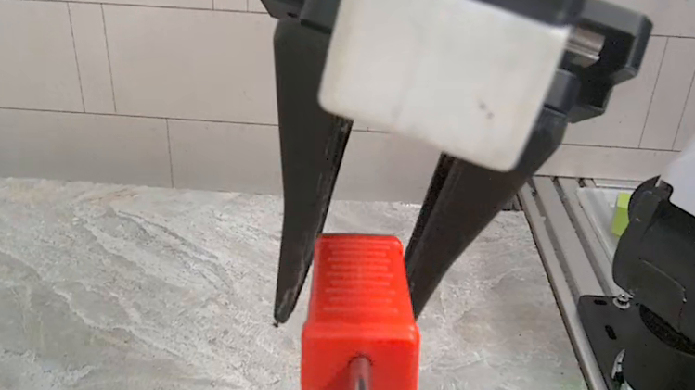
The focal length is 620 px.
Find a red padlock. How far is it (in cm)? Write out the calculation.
Position in the image: (357, 348)
Edge pixels: (301, 374), (418, 378)
Size in pixels = √((418 - 301)² + (378 - 374)²) = 117 px
Actual size ≈ 2.1 cm
Distance = focal length · actual size / size in pixels = 620 · 2.1 / 117 = 11.1 cm
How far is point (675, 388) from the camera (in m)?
0.42
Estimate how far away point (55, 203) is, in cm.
65.4
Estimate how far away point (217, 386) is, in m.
0.46
